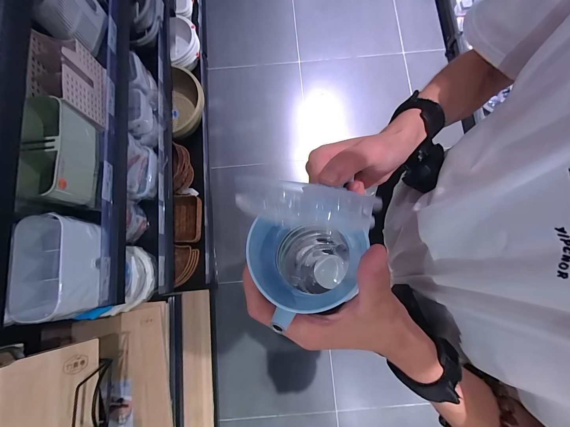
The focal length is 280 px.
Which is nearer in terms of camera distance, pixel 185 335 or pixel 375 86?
pixel 185 335

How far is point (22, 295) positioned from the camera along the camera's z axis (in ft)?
1.741

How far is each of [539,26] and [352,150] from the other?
0.207 metres

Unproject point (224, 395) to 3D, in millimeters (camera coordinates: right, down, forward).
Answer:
(-262, 796, 1210)

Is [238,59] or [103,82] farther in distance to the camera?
[238,59]

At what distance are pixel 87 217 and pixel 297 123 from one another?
51.02 inches

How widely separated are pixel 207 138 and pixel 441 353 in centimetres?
142.3

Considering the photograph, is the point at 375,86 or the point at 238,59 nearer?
the point at 375,86

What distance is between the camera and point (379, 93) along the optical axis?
5.443 feet

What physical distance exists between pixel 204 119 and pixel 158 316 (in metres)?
0.962

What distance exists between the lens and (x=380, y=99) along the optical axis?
5.473ft

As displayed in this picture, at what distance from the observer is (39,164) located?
0.568m

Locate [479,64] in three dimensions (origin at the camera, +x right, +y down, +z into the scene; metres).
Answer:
(0.226, -0.174, 0.323)

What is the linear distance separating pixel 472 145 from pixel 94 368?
2.517 ft

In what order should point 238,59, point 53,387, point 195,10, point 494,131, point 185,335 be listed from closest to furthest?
point 494,131 → point 53,387 → point 185,335 → point 195,10 → point 238,59

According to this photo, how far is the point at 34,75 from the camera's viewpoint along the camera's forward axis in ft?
1.984

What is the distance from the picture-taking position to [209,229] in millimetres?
1282

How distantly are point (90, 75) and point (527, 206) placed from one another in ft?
2.837

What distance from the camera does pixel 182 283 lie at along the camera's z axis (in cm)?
115.7

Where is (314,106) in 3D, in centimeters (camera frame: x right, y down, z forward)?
(18.0, -64.5, 167.6)

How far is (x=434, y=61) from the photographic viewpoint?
5.250ft

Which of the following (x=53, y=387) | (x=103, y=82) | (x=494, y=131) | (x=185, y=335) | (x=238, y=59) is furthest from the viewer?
(x=238, y=59)

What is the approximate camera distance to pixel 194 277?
3.945 feet
